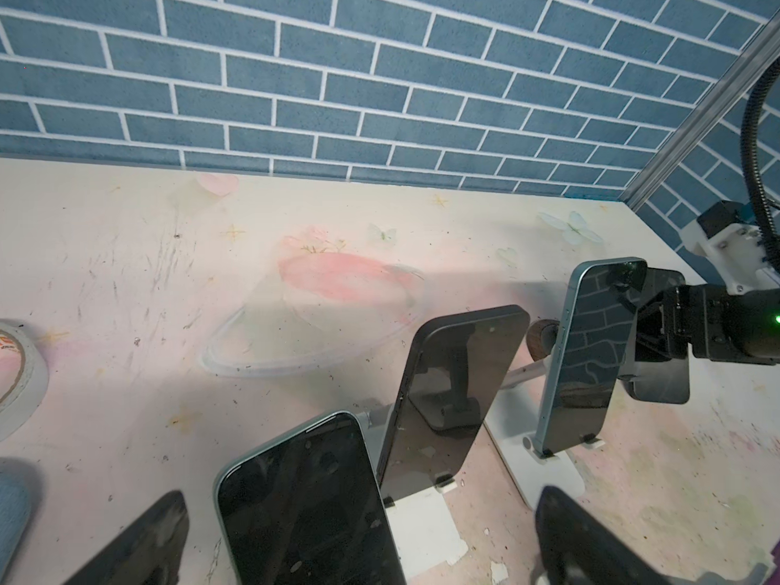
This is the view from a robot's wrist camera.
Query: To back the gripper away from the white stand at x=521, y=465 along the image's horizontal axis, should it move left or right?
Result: left
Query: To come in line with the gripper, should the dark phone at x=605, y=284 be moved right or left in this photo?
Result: left
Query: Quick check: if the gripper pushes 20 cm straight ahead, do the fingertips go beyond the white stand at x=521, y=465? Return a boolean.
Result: true
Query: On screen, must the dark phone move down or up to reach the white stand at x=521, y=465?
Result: down
